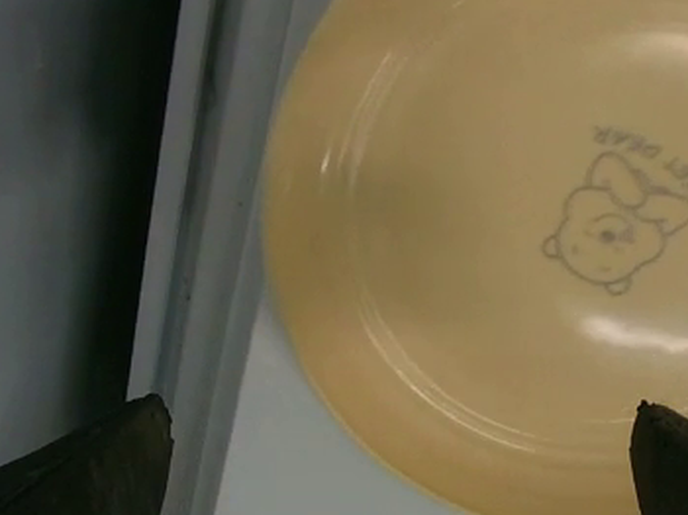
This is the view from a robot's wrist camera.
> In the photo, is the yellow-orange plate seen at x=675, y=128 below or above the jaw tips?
above
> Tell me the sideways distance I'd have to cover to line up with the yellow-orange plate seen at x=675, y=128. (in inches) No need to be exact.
right 3 inches
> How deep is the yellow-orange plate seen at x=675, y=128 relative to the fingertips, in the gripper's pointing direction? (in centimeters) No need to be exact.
9 centimeters
